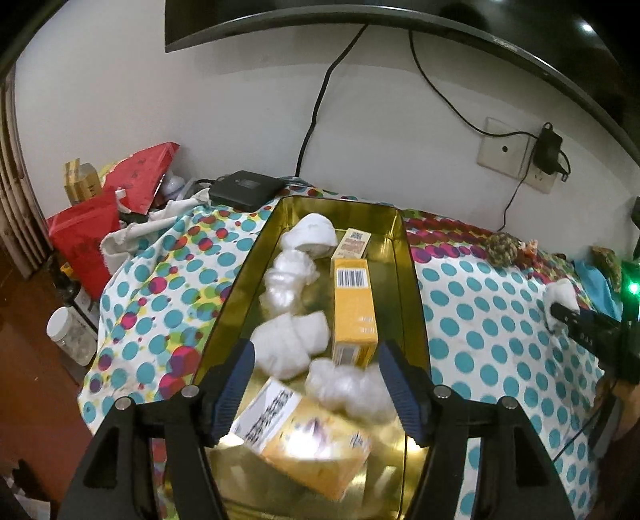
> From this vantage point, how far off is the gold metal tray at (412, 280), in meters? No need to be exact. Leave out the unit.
0.21
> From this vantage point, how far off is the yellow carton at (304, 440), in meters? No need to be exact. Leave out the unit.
0.13
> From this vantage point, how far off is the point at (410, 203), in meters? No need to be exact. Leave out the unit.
0.40
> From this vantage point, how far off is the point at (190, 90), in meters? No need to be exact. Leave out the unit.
0.34
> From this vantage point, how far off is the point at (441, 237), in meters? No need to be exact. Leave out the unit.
0.35
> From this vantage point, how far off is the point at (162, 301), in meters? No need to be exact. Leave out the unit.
0.25
